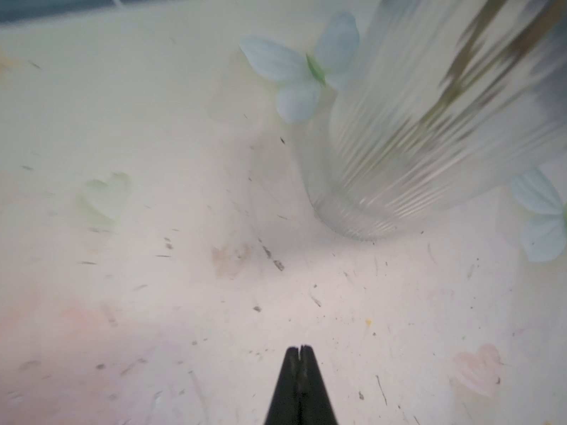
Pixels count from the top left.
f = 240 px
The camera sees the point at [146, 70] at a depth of 21.8 cm.
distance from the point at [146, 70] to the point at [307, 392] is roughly 25.7 cm
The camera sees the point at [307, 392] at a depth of 6.8 cm.
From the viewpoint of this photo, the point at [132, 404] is 16.3 cm away.
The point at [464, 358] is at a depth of 17.3 cm.
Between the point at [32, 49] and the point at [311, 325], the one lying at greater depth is the point at [32, 49].
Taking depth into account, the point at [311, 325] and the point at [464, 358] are 11.9 cm apart.
